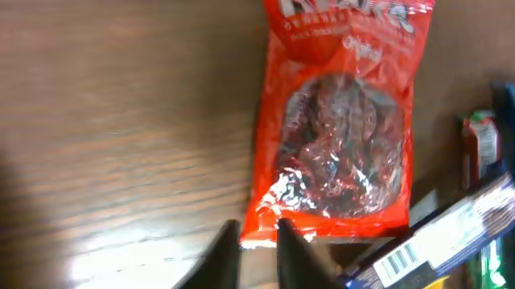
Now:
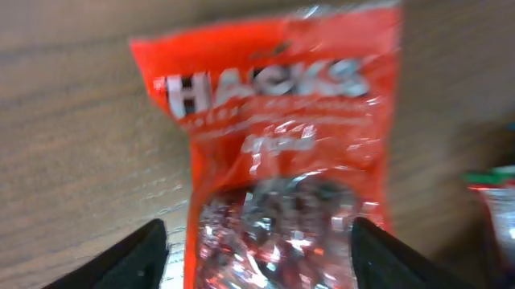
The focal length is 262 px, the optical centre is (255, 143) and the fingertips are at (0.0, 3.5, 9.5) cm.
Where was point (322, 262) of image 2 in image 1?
[373, 152]
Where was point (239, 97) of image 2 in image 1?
[339, 8]
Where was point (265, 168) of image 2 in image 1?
[353, 66]
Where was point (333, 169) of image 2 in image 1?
[387, 84]
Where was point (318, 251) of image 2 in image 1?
[372, 142]
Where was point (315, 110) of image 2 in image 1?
[387, 32]
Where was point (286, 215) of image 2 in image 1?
[355, 110]
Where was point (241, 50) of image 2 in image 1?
out of view
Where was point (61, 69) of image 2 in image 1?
out of view
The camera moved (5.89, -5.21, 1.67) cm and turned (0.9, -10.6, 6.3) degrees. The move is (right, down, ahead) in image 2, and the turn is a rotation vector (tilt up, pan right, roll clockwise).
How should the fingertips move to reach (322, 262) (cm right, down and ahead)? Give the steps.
Match in image 1: (373, 152)
Lens distortion: small
With the camera's turn undone = (373, 152) rotated by (-0.9, 10.6, -6.3) degrees = (438, 140)
Disparity in y = 140 − 262 = -122 px
Pixels from centre = 140 − 143 = -3 px
Depth = (focal length × move down − pixels from centre × move ahead) ÷ disparity = (262 × (-5.21) − (-3) × 1.67) ÷ (-122) = (-1365.02 − (-5.01)) ÷ (-122) = -1360.01 ÷ (-122) = 11.1 cm
Right of the camera = (x − centre x) × depth ÷ focal length = (322 − 255) × 11.1 ÷ 262 = 2.8 cm
Down from the camera = (y − centre y) × depth ÷ focal length = (262 − 143) × 11.1 ÷ 262 = 5.0 cm
From the fingertips = (right, down, depth) − fingertips = (2.8, 5.0, 11.1) − (0.0, 3.5, 9.5) = (2.8, 1.5, 1.6) cm
Would the fingertips close on that exact spot? no
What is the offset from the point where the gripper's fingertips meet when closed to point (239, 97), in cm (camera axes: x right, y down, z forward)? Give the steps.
Match in image 1: (339, 8)
Lens distortion: small
With the camera's turn undone = (339, 8) rotated by (-0.9, 10.6, -6.3) degrees = (379, -8)
Disparity in x = 379 − 239 = 140 px
Pixels from centre = 379 − 255 = 124 px
Depth = (focal length × move right − pixels from centre × move ahead) ÷ disparity = (262 × 5.89 − 124 × 1.67) ÷ 140 = (1543.18 − 207.08) ÷ 140 = 1336.1 ÷ 140 = 9.5 cm
Right of the camera = (x − centre x) × depth ÷ focal length = (239 − 255) × 9.5 ÷ 262 = -0.6 cm
Down from the camera = (y − centre y) × depth ÷ focal length = (97 − 143) × 9.5 ÷ 262 = -1.7 cm
From the fingertips = (right, down, depth) − fingertips = (-0.6, -1.7, 9.5) − (0.0, 3.5, 9.5) = (-0.6, -5.2, 0.0) cm
Would the fingertips close on that exact spot? no
